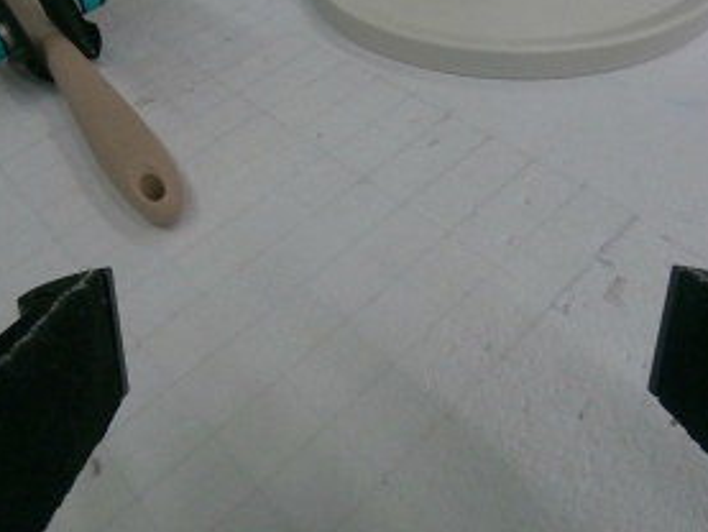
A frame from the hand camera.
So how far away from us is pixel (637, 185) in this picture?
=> ~19.0 centimetres.
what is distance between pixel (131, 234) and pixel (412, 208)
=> ~9.8 centimetres.
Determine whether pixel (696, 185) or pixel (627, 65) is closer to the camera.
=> Pixel (696, 185).
